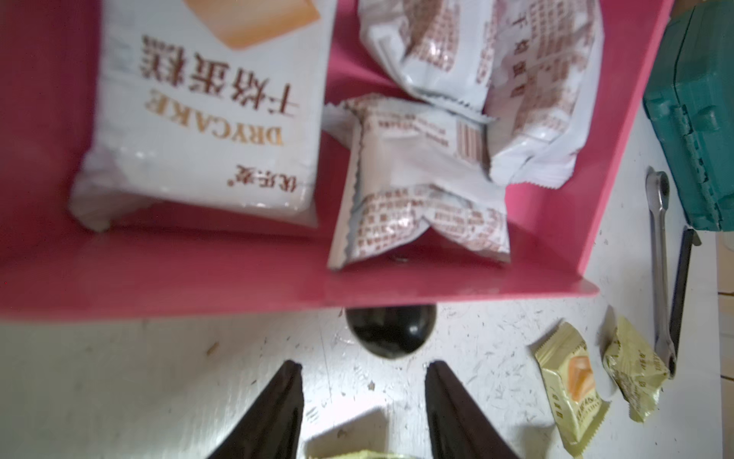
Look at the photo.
Question: In top-left-origin pixel coordinates, is the y of the orange biscuit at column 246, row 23 minus the y of the pale yellow cookie packet at column 635, row 367 negative or positive?
Answer: Negative

Question: Within the frame, could more equal-width items be lined up side by side to the right of the white packet at column 212, row 72 than to its left?
Answer: Yes

Question: Which direction, left or right as seen in the image, should the orange biscuit be nudged to get it closer to the pale yellow cookie packet at column 635, row 367?
Answer: Right

Question: Which would a vertical shutter slit moving right-to-left across the frame expose first, the pale yellow cookie packet at column 635, row 367 or the orange biscuit?
Answer: The pale yellow cookie packet

Question: If the white packet at column 212, row 72 were slid sideways to the nearer side edge of the photo, which edge would it reach, right or left?
Answer: Left

Question: Reading the picture upward from its lower edge, which comes last, the pale yellow cookie packet at column 635, row 367 or the orange biscuit?
Answer: The orange biscuit

